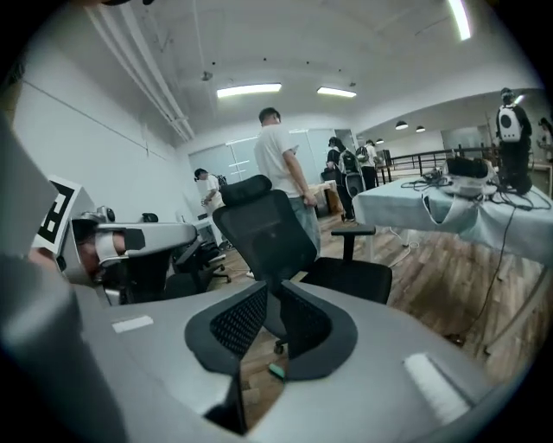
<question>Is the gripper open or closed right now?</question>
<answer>The gripper looks open, with a gap between its two black fingertips.</answer>
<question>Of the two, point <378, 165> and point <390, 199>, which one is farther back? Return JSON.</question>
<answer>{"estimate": "point <378, 165>"}</answer>
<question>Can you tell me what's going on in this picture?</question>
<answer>A fisheye view past a gripper shows a bright room with a wood-look floor, a black mesh office chair, several people standing around, and a table with a light blue cloth holding dark equipment and cables.</answer>
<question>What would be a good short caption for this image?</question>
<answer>Office chair and people in a bright workspace</answer>
